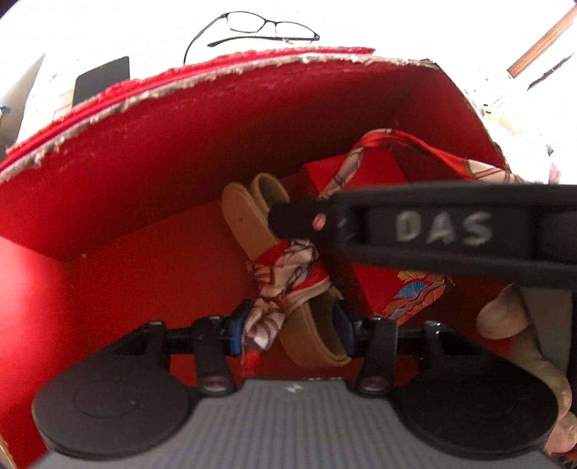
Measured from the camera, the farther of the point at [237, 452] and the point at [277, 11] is the point at [277, 11].
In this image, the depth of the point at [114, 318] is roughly 15.9 cm.
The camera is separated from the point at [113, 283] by 16.3 cm.
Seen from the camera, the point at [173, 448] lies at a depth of 3.7 cm.
